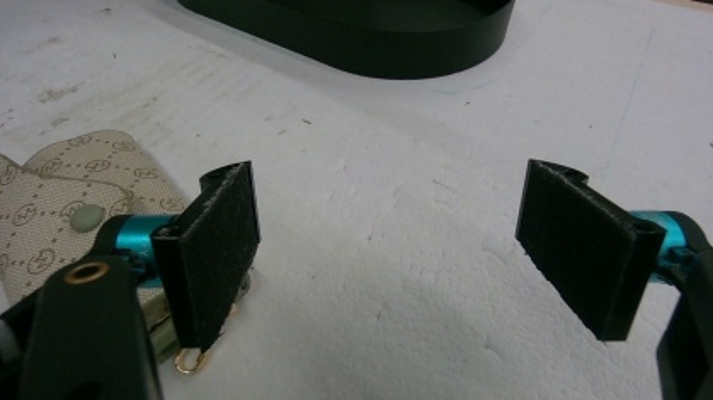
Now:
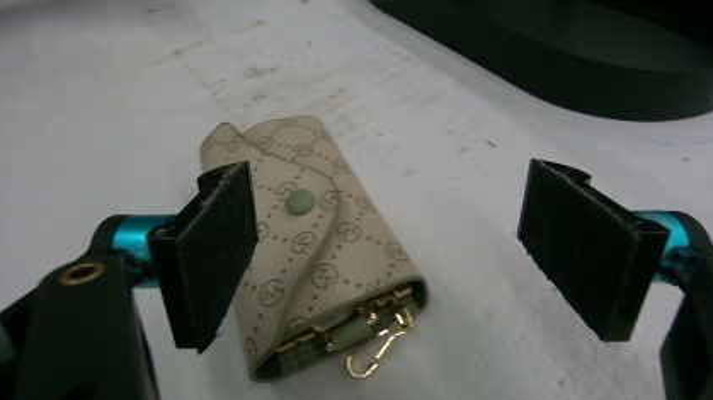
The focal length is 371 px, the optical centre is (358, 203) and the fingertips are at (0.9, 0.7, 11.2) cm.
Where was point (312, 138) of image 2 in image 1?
[110, 152]
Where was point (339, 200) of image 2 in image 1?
[133, 205]
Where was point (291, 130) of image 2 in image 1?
[84, 147]
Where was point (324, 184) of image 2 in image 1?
[114, 194]
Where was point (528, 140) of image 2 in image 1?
[340, 112]
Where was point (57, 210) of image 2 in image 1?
out of view
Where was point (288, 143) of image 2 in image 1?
[79, 162]
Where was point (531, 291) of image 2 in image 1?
[349, 244]
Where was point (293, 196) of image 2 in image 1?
[77, 214]
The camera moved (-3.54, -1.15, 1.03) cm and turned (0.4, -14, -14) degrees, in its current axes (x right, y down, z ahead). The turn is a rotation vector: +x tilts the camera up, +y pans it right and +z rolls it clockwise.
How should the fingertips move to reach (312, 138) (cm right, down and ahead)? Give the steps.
Same point in image 1: (110, 152)
Lens distortion: small
With the camera's turn undone = (110, 152) rotated by (-0.4, 14, 14) degrees = (240, 119)
Shift in x = 240 − 312 = -72 px
Pixels from centre = 240 − 358 = -118 px
Depth = (focal length × move right − pixels from centre × move ahead) ÷ shift = (371 × (-3.54) − (-118) × 1.03) ÷ (-72) = (-1313.34 − (-121.54)) ÷ (-72) = -1191.8 ÷ (-72) = 16.6 cm
Right of the camera = (x − centre x) × depth ÷ focal length = (312 − 358) × 16.6 ÷ 371 = -2.1 cm
Down from the camera = (y − centre y) × depth ÷ focal length = (138 − 203) × 16.6 ÷ 371 = -2.9 cm
From the fingertips = (right, down, depth) − fingertips = (-2.1, -2.9, 16.6) − (0.9, 0.7, 11.2) = (-3.0, -3.6, 5.4) cm
Is that point where the fingertips would close? no
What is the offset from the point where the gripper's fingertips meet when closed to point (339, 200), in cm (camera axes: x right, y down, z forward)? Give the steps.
Same point in image 1: (133, 205)
Lens distortion: small
With the camera's turn undone = (133, 205) rotated by (-0.4, 14, 14) degrees = (247, 169)
Shift in x = 247 − 339 = -92 px
Pixels from centre = 247 − 358 = -111 px
Depth = (focal length × move right − pixels from centre × move ahead) ÷ shift = (371 × (-3.54) − (-111) × 1.03) ÷ (-92) = (-1313.34 − (-114.33)) ÷ (-92) = -1199.01 ÷ (-92) = 13.0 cm
Right of the camera = (x − centre x) × depth ÷ focal length = (339 − 358) × 13.0 ÷ 371 = -0.7 cm
Down from the camera = (y − centre y) × depth ÷ focal length = (200 − 203) × 13.0 ÷ 371 = -0.1 cm
From the fingertips = (right, down, depth) − fingertips = (-0.7, -0.1, 13.0) − (0.9, 0.7, 11.2) = (-1.6, -0.8, 1.8) cm
Is that point where the fingertips would close? no
